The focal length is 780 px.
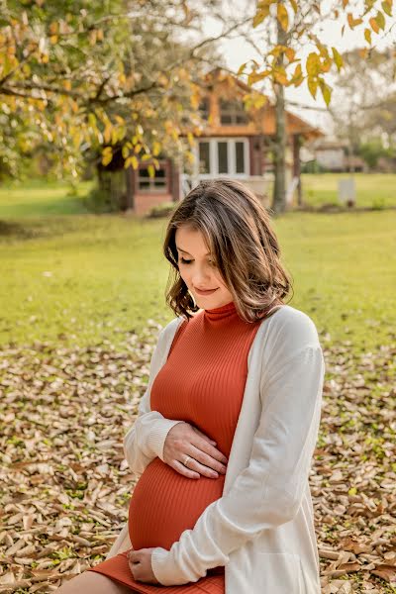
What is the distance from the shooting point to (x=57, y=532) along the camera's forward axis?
13.9ft

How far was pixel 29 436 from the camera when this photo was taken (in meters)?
5.78

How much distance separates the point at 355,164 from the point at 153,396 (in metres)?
37.6

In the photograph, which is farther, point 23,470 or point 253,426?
point 23,470

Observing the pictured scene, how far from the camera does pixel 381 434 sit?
5.80 meters

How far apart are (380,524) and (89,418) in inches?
106

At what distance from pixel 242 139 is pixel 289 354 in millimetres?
28582

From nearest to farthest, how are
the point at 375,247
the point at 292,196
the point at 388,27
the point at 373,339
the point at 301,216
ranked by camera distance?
the point at 388,27 → the point at 373,339 → the point at 375,247 → the point at 301,216 → the point at 292,196

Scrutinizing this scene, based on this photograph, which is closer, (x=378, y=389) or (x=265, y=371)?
(x=265, y=371)

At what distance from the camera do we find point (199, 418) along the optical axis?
218 centimetres

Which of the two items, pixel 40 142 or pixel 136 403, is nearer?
pixel 136 403

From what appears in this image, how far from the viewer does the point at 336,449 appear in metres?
5.50

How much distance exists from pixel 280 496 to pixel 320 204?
2617 centimetres

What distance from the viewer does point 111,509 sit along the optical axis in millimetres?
4582

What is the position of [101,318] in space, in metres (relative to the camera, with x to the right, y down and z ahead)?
(-1.27, 0.28, 10.27)

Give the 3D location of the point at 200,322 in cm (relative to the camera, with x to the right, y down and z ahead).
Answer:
(1, 8, 242)

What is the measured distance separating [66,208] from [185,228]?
28179mm

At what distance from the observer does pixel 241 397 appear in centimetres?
211

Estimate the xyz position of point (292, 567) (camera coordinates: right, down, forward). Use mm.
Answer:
(251, 720, 2076)

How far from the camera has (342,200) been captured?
2744 cm

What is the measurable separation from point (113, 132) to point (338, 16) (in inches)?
73.4

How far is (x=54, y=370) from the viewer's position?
7613mm

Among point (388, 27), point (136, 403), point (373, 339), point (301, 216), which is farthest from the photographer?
point (301, 216)
